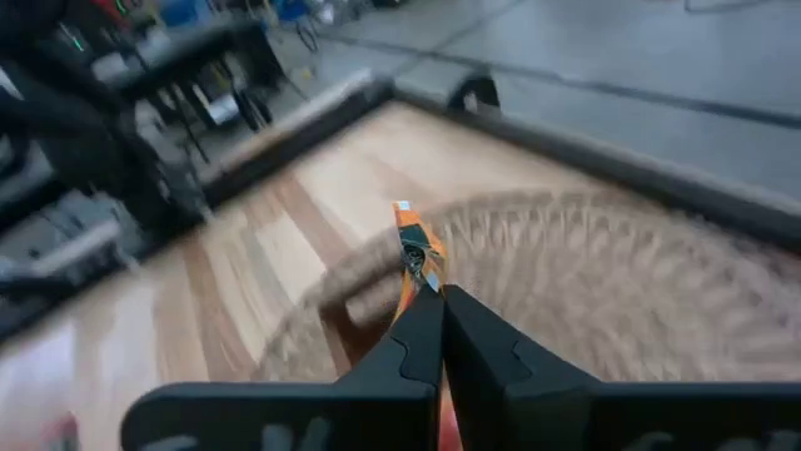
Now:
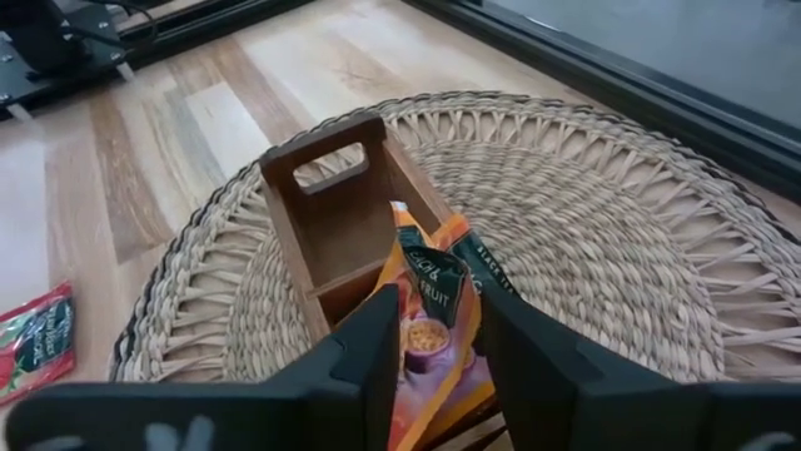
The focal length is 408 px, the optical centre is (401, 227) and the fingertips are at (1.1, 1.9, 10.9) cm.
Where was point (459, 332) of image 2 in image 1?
out of view
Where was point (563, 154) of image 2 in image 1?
[592, 248]
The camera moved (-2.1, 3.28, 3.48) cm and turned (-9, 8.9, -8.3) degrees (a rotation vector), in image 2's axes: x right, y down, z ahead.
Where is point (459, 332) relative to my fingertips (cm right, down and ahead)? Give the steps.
In image 1: out of view, so can't triangulate
Estimated depth ≈ 12.1 cm
Right of the camera = (x − centre x) × depth / focal length = (459 − 401) × 12.1 / 408 = 1.7 cm
Down from the camera = (y − centre y) × depth / focal length = (332 − 227) × 12.1 / 408 = 3.1 cm
Offset = (right, down, depth) − fingertips = (1.7, 3.1, 12.1) − (1.1, 1.9, 10.9) = (0.6, 1.2, 1.2) cm
Between the fingers? maybe
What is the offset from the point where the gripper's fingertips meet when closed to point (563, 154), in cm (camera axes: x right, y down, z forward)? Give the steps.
In image 1: (592, 248)
Lens distortion: small
Without the rotation = (592, 248) rotated by (9, -8.9, 8.3) degrees = (519, 206)
Parallax in y = 206 − 154 = 52 px
Pixels from centre = 206 − 227 = -21 px
Depth = (focal length × move down − pixels from centre × move ahead) / parallax = (408 × 3.28 − (-21) × 3.48) / 52 = (1338.24 − (-73.08)) / 52 = 1411.32 / 52 = 27.1 cm
Right of the camera = (x − centre x) × depth / focal length = (563 − 401) × 27.1 / 408 = 10.8 cm
Down from the camera = (y − centre y) × depth / focal length = (154 − 227) × 27.1 / 408 = -4.8 cm
Offset = (right, down, depth) − fingertips = (10.8, -4.8, 27.1) − (1.1, 1.9, 10.9) = (9.7, -6.7, 16.2) cm
Between the fingers? no
